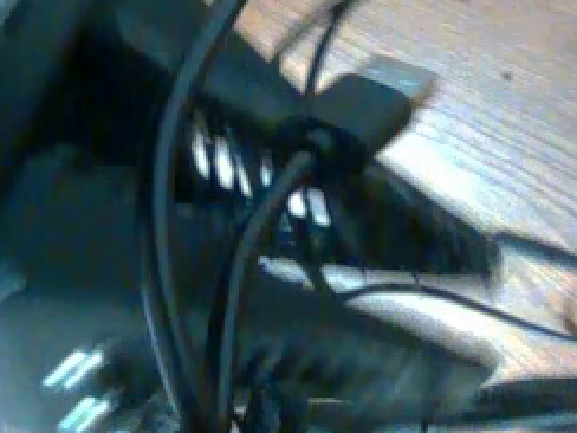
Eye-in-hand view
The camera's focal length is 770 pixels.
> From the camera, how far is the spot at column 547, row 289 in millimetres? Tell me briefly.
The spot at column 547, row 289 sits about 365 millimetres away.
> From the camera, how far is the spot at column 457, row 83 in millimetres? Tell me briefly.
The spot at column 457, row 83 sits about 390 millimetres away.
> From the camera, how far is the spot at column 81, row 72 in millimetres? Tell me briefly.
The spot at column 81, row 72 sits about 116 millimetres away.
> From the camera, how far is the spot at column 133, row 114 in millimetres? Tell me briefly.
The spot at column 133, row 114 sits about 122 millimetres away.
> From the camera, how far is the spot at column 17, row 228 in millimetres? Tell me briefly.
The spot at column 17, row 228 sits about 98 millimetres away.
